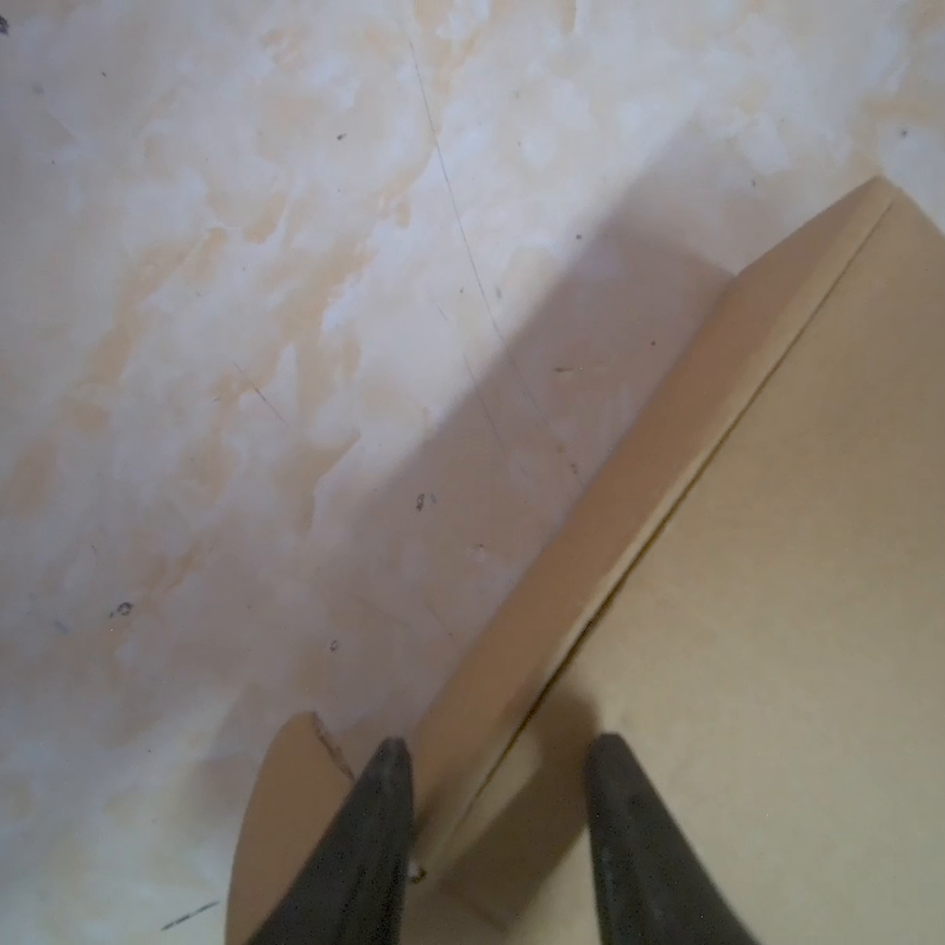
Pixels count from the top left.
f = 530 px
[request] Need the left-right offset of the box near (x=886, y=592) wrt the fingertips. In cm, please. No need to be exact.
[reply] Right 7cm
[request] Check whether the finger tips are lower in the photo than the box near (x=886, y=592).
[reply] Yes
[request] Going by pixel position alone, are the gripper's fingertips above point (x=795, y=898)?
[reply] Yes
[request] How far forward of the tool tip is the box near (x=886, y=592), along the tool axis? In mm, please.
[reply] About 18mm
